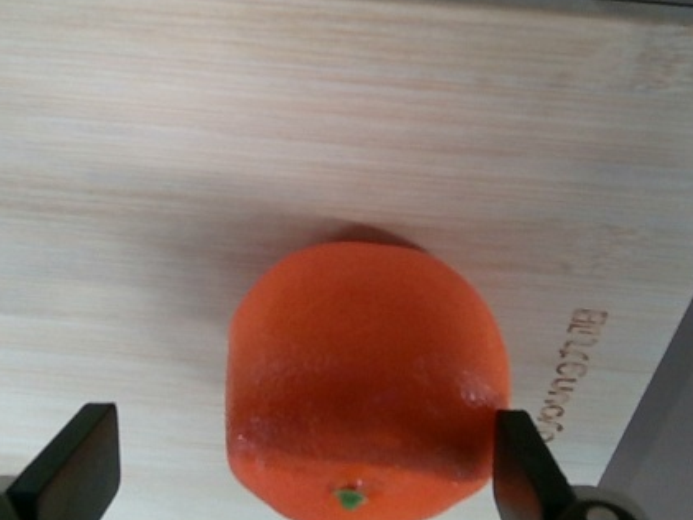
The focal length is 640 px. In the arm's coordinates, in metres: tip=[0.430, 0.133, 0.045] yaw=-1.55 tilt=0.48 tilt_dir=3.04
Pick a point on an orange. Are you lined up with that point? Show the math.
Orange: pixel (369, 377)
Spot straight below the gripper: (307, 444)
Offset right in the picture ≈ 0.016 m
Offset up in the picture ≈ 0.035 m
Picture right, in the arm's axes = (cos(yaw), sin(yaw)) = (cos(-1.55), sin(-1.55)) = (0.021, -1.000)
Picture up, in the arm's axes = (-sin(yaw), cos(yaw)) = (1.000, 0.021)
Move = offset right × picture right + offset up × picture up = 0.016 × (0.021, -1.000) + 0.035 × (1.000, 0.021) = (0.035, -0.015) m
Target = tip + move = (0.430, 0.133) + (0.035, -0.015) = (0.465, 0.118) m
Distance to move = √(0.035² + (-0.015)²) = 0.038 m
Lined up (within 0.02 m)? 0.038 ≥ 0.02, so no
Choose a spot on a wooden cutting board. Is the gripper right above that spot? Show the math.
Wooden cutting board: pixel (73, 150)
Spot straight below the gripper: (307, 444)
Offset right in the picture ≈ -0.063 m
Offset up in the picture ≈ 0.064 m
Picture right, in the arm's axes = (cos(yaw), sin(yaw)) = (cos(-1.55), sin(-1.55)) = (0.021, -1.000)
Picture up, in the arm's axes = (-sin(yaw), cos(yaw)) = (1.000, 0.021)
Move = offset right × picture right + offset up × picture up = -0.063 × (0.021, -1.000) + 0.064 × (1.000, 0.021) = (0.063, 0.064) m
Target = tip + move = (0.430, 0.133) + (0.063, 0.064) = (0.493, 0.197) m
Distance to move = √(0.063² + 0.064²) = 0.090 m
Lined up (within 0.02 m)? 0.090 ≥ 0.02, so no
